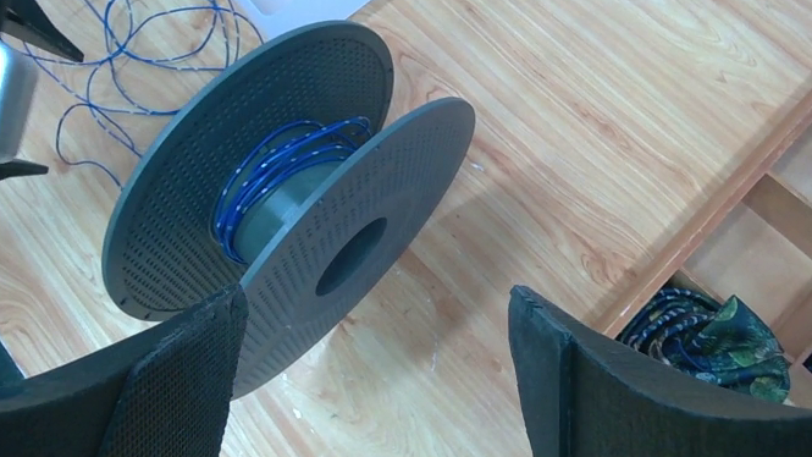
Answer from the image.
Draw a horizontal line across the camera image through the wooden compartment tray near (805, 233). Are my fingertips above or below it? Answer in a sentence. The fingertips appear below the wooden compartment tray near (805, 233) in the camera image.
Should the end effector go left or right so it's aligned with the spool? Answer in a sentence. Aligning the TCP with the spool requires a shift to the left.
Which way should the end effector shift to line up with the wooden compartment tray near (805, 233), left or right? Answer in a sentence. For alignment with the wooden compartment tray, the direction of travel is right.
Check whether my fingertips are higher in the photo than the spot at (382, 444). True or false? True.
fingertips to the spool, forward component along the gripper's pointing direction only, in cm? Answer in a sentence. The approach-axis offset between the TCP and the spool is 5.7cm.
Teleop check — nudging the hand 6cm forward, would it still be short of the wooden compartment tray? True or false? true
